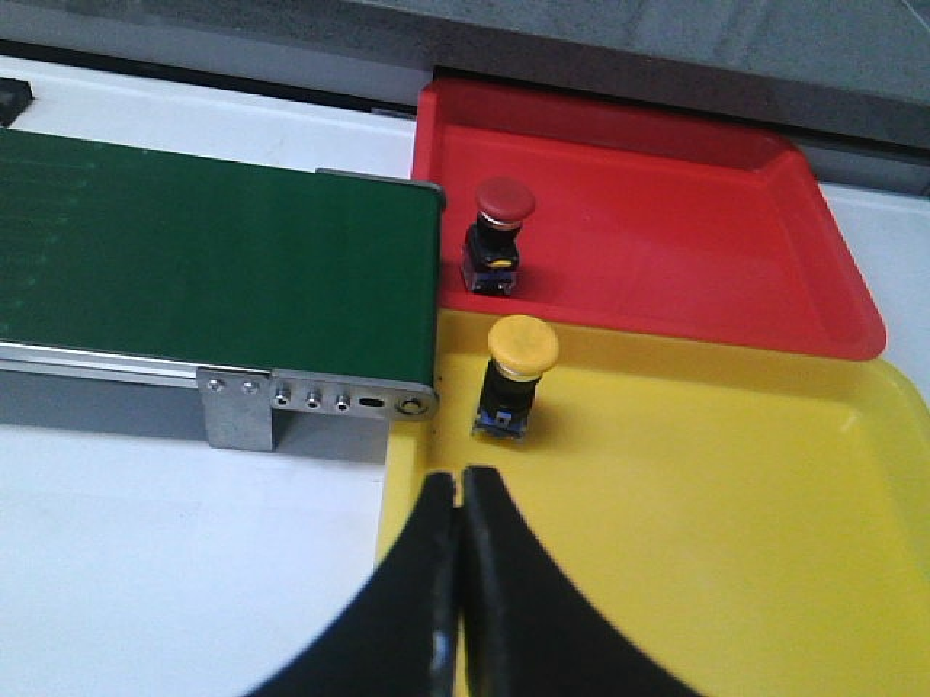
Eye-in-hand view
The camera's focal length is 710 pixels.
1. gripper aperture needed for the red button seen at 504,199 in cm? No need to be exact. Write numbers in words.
Three centimetres.
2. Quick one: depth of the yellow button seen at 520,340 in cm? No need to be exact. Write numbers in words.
Thirty-six centimetres.
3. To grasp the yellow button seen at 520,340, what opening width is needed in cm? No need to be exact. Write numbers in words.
Four centimetres.
